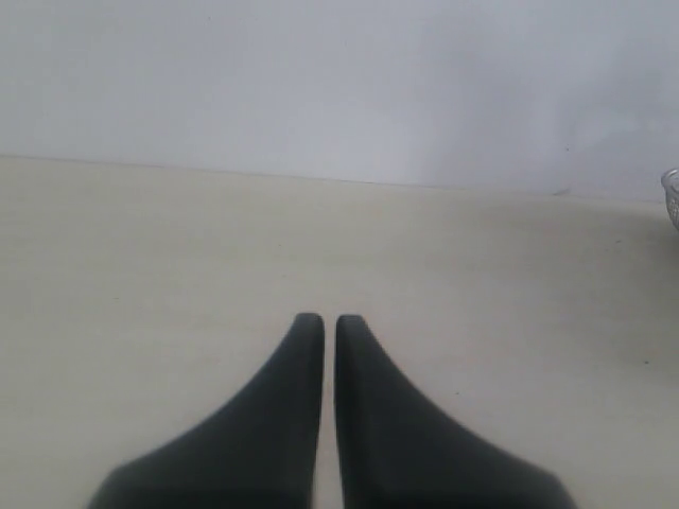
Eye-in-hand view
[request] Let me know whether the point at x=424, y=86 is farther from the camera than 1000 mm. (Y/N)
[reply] N
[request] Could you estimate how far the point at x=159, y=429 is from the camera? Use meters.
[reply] 0.329 m
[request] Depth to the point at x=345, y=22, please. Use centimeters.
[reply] 57.2 cm
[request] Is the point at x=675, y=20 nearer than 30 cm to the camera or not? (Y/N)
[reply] N
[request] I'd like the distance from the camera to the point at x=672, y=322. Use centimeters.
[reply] 46.8 cm
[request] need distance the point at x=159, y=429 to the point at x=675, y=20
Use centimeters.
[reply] 64.5 cm
